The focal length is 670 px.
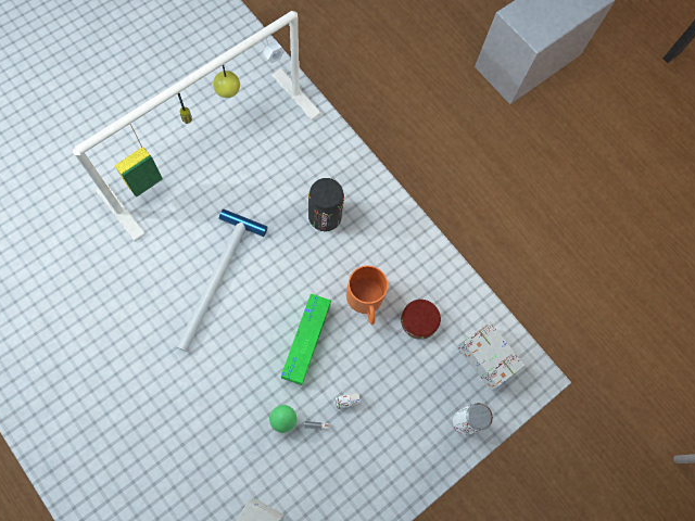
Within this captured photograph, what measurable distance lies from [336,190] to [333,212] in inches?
1.85

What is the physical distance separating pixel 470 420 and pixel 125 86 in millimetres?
1133

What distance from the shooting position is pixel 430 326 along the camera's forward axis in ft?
4.762

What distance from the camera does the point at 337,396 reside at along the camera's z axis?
141.2 cm

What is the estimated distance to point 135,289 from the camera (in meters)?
1.477

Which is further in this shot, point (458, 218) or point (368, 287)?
point (458, 218)

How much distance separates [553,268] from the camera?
2550mm

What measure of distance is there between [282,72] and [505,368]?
0.892 m

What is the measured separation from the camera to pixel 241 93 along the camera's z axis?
5.408 ft

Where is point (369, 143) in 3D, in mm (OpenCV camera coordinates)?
(89, -469, 2677)

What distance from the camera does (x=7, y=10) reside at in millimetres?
1688

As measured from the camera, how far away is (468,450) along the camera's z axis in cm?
140.6

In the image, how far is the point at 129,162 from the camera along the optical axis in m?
1.368

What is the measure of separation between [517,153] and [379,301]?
4.976 feet

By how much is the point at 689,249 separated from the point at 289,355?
190.1 centimetres

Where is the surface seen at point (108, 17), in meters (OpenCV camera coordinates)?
(-0.611, -0.619, 1.697)

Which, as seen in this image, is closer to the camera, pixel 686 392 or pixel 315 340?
pixel 315 340

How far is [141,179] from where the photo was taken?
1.418 metres

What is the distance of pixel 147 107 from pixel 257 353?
21.91 inches

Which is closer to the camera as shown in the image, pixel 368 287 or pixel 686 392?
pixel 368 287

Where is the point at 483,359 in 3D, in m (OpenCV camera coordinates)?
(0.288, 0.210, 1.407)
